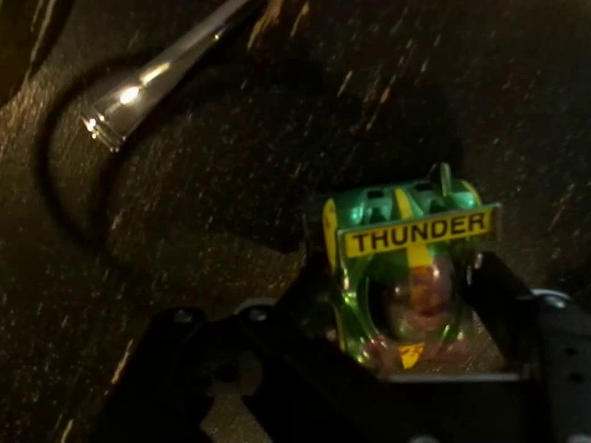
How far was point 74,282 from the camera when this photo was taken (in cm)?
18.3

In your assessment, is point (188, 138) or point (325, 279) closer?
point (325, 279)

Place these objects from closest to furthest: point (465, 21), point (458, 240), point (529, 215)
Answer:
point (458, 240)
point (465, 21)
point (529, 215)

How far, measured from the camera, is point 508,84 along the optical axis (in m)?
0.170

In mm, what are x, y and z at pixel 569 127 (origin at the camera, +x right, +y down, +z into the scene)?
(109, -38, 175)

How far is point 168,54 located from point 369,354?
125mm

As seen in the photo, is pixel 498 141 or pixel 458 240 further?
pixel 498 141

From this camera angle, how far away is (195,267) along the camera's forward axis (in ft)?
0.604

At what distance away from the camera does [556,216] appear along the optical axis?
0.185m

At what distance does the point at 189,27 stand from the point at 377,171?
0.086m

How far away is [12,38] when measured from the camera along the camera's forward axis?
0.160 meters

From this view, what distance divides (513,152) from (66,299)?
0.189 m

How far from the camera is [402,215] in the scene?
14.2 cm

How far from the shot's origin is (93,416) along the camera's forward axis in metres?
0.200

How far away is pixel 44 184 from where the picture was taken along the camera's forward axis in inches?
6.82

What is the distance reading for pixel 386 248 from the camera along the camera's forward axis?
138 millimetres

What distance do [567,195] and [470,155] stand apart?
0.153 feet

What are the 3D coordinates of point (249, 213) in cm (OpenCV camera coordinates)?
(-1.8, -0.3, 17.9)

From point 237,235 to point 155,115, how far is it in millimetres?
54

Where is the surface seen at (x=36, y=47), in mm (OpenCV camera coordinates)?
(-89, -60, 161)

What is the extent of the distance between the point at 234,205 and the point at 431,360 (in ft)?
0.302

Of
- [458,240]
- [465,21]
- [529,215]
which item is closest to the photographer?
[458,240]

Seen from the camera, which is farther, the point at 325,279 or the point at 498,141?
the point at 498,141
